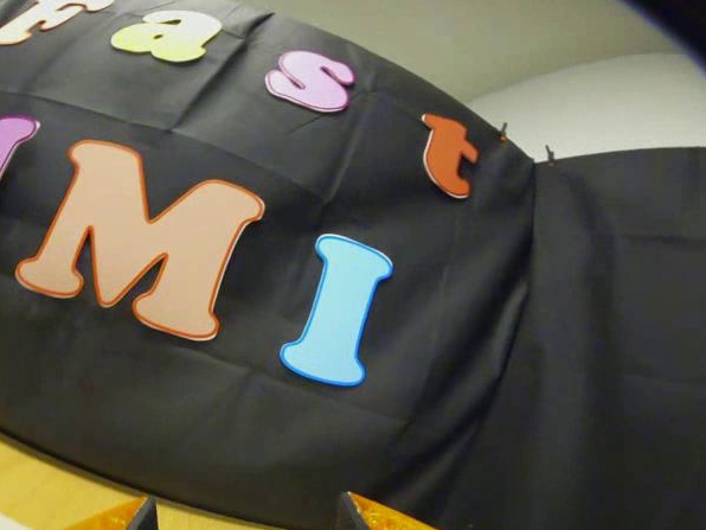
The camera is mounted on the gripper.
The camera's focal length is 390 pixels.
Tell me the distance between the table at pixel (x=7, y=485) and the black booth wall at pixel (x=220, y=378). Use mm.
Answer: 415 mm
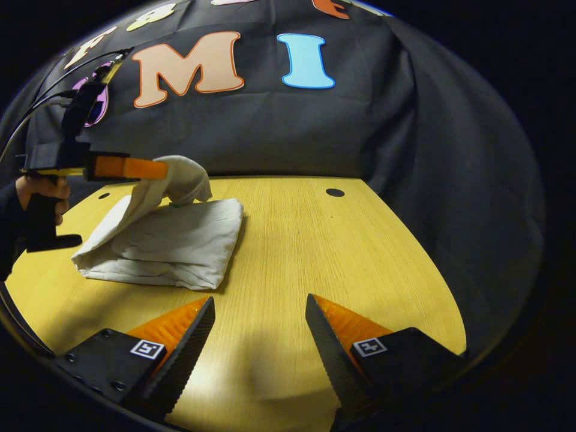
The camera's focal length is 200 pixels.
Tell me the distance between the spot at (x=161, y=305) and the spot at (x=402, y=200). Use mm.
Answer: 835 mm
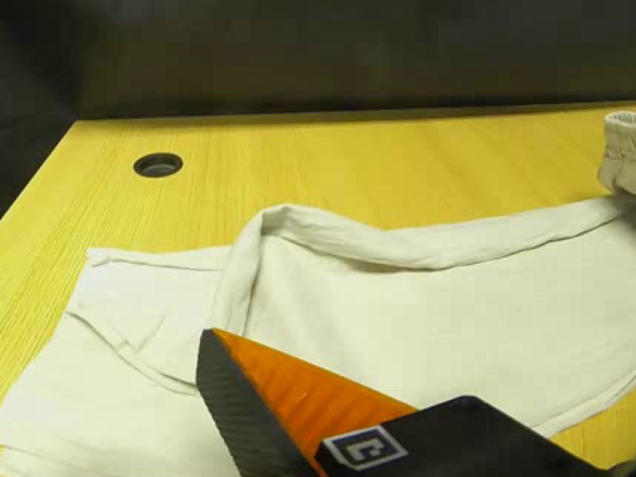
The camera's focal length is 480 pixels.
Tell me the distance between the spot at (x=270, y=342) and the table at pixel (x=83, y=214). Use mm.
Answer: 222 mm
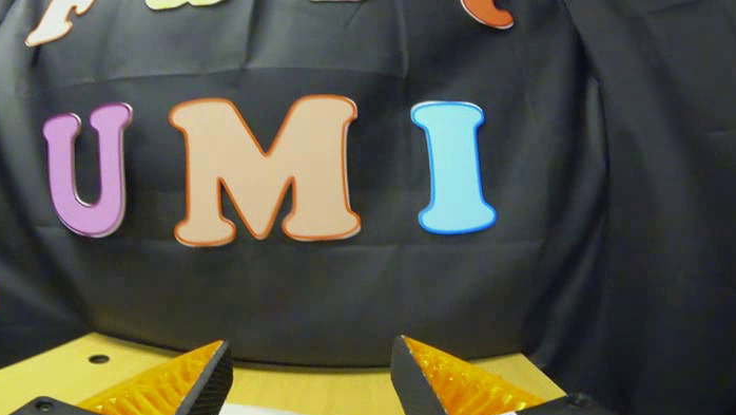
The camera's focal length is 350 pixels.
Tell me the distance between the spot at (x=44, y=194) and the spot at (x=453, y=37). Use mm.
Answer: 1113 mm
